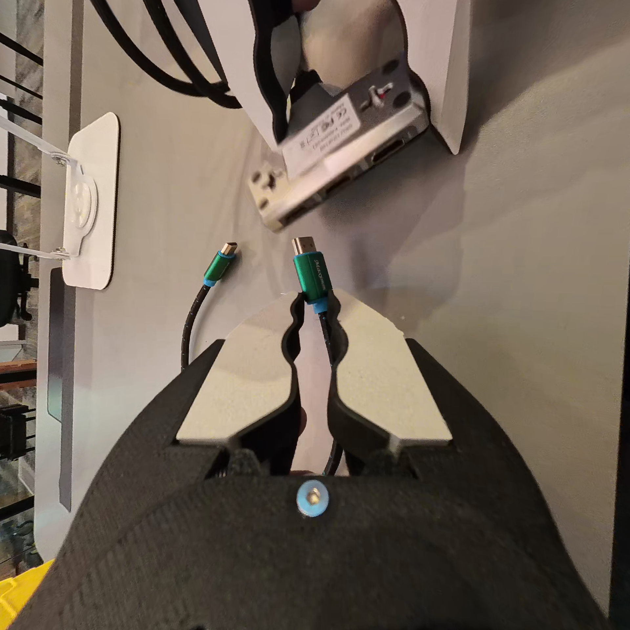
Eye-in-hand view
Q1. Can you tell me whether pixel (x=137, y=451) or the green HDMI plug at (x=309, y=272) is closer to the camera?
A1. pixel (x=137, y=451)

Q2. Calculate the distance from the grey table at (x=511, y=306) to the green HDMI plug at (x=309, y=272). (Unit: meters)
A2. 0.10 meters

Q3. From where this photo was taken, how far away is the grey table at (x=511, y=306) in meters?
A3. 0.13 meters

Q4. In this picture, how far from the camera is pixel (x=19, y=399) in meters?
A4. 2.97 meters

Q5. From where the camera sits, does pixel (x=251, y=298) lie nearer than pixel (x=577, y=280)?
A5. no

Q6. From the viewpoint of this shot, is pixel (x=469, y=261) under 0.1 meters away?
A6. no

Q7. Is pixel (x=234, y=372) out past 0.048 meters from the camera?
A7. yes

